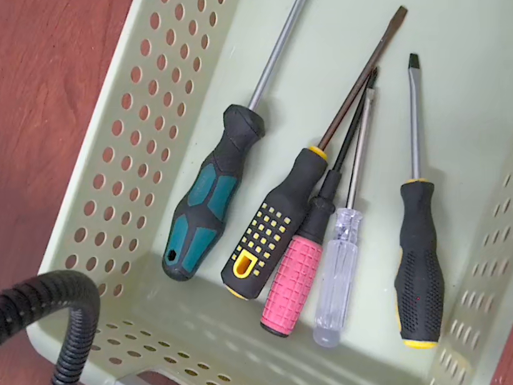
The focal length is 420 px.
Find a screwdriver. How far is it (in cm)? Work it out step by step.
Location: (419, 286)
Edges: (419, 59), (419, 347)
Apparent size = 347 - 59 = 288 px
True size ≈ 15.6 cm
Distance = focal length · true size / apparent size = 420 · 15.6 / 288 = 22.8 cm
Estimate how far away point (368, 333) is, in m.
0.244
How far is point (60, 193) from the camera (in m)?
0.328
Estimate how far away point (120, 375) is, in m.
0.208
